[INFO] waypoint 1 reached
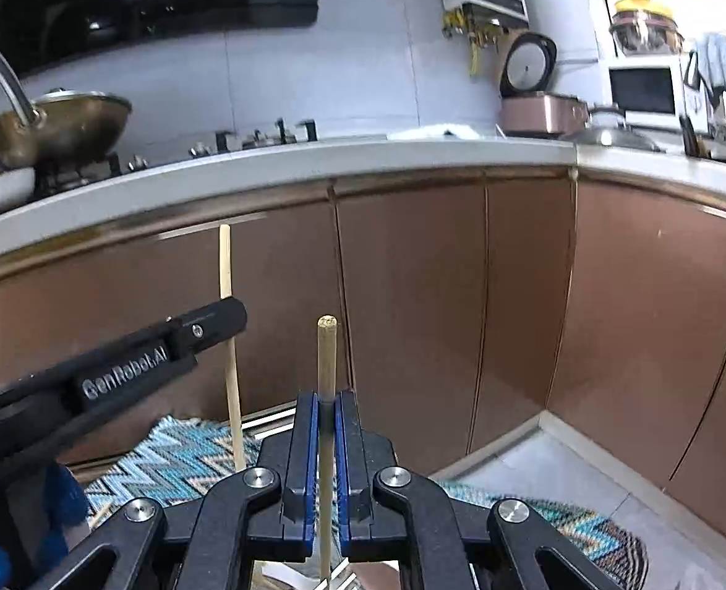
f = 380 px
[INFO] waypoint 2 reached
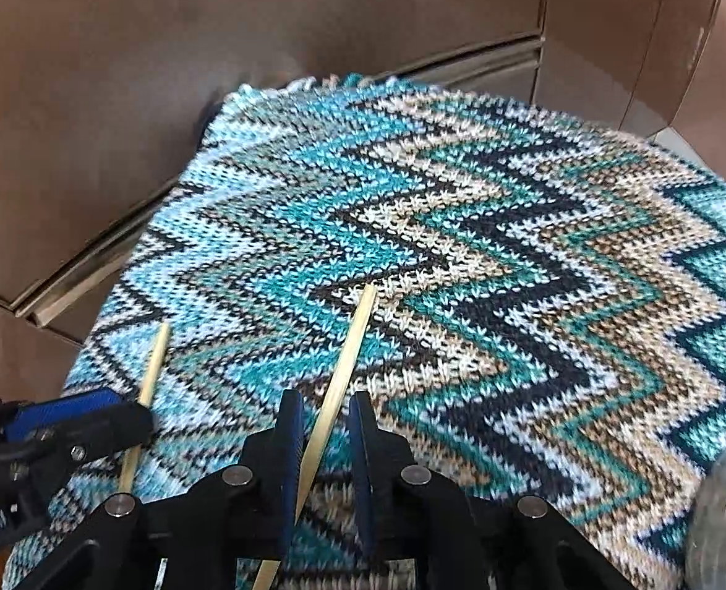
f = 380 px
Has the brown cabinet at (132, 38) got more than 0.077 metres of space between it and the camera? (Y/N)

Y

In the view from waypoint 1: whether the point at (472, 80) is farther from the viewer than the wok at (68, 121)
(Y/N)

Y

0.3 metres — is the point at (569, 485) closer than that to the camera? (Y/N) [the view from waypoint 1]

N

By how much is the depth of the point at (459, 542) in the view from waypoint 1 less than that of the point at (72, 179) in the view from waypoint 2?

0.14 metres

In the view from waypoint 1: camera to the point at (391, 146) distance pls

0.51 metres

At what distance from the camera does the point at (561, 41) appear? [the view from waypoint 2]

0.30 metres

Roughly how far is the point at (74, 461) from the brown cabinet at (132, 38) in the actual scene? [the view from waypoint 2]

0.21 metres

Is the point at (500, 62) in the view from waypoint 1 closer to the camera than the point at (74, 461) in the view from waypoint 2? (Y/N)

N

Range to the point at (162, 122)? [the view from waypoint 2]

0.21 metres

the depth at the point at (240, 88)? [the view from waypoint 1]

0.87 metres

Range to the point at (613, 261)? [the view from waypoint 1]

0.71 metres

